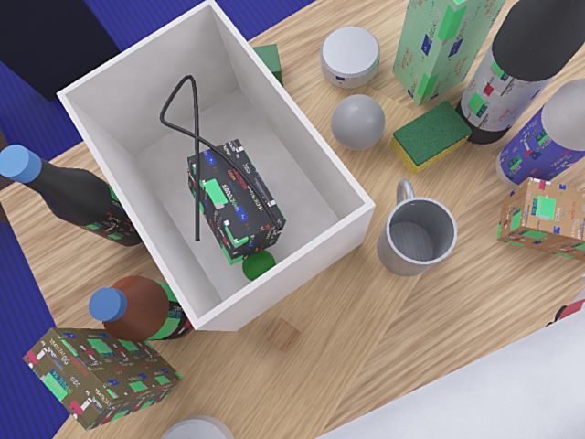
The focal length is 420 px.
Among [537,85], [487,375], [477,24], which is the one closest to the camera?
[487,375]

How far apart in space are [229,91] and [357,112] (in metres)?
0.206

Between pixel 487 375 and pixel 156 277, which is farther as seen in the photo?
pixel 156 277

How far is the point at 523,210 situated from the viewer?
47.9cm

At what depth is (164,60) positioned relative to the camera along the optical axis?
1.648 feet

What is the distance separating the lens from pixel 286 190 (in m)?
0.584

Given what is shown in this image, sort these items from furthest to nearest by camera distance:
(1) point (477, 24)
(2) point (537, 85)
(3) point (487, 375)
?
(1) point (477, 24) → (2) point (537, 85) → (3) point (487, 375)

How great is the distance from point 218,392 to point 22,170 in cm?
33.4

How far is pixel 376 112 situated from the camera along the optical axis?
534mm

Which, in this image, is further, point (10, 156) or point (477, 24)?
point (477, 24)

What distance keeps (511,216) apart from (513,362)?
360 mm

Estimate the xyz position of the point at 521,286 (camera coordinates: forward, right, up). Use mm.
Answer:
(528, 285, -84)

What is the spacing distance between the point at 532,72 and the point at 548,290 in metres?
0.267

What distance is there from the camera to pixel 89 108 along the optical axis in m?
0.494

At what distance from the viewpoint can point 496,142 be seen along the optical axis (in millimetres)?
580

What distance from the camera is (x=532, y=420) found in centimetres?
17.9

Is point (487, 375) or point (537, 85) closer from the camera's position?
point (487, 375)

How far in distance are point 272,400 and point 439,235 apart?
0.934ft

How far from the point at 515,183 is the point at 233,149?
362mm

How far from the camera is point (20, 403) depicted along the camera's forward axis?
4.639 feet

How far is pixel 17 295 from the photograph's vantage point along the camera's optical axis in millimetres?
1513

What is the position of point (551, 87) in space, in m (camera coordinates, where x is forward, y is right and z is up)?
(0.594, 0.363, 0.185)

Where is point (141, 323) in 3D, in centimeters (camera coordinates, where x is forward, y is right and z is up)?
(41.7, -14.9, -10.2)
